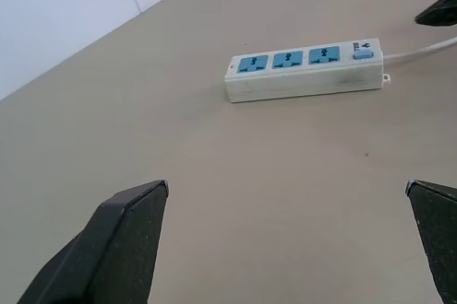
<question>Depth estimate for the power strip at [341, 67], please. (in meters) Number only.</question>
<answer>0.381</answer>
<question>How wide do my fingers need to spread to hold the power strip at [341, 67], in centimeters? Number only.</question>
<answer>5.5</answer>
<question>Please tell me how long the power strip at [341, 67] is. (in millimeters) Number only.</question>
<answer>169</answer>
